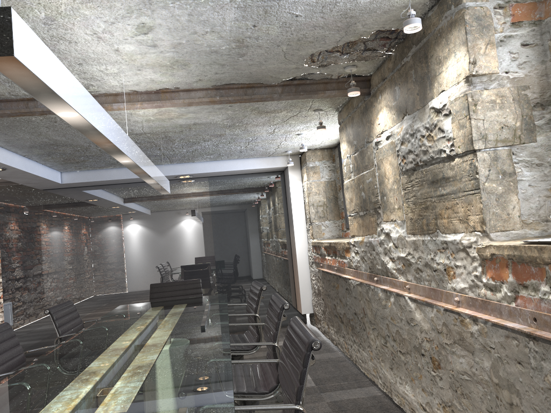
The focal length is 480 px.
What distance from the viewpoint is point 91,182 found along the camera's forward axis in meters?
5.67

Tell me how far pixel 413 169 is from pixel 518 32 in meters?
0.81

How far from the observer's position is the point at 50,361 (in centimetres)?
214

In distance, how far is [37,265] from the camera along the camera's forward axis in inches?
232

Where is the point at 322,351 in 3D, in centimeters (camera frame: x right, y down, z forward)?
(46, 142, 467)

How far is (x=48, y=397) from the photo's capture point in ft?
5.26

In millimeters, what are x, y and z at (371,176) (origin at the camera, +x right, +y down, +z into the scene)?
(648, -202, 3220)

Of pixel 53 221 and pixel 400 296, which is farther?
pixel 53 221

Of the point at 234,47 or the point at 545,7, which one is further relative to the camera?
the point at 234,47

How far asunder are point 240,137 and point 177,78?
183 centimetres

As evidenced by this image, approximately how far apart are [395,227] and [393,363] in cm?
93

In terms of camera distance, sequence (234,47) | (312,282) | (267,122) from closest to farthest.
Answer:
1. (234,47)
2. (267,122)
3. (312,282)

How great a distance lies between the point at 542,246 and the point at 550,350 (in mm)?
344

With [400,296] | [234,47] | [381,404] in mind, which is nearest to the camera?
[234,47]

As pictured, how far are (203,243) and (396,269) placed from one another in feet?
11.9

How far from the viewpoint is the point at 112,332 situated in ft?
9.07

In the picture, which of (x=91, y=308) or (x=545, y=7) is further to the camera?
(x=91, y=308)

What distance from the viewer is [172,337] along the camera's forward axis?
2.42 metres

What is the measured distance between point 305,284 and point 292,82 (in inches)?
128

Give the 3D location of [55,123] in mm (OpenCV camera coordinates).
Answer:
(-1625, -609, 3519)

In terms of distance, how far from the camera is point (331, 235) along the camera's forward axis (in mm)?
5568

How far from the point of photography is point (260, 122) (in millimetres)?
4096

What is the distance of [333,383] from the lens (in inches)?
145
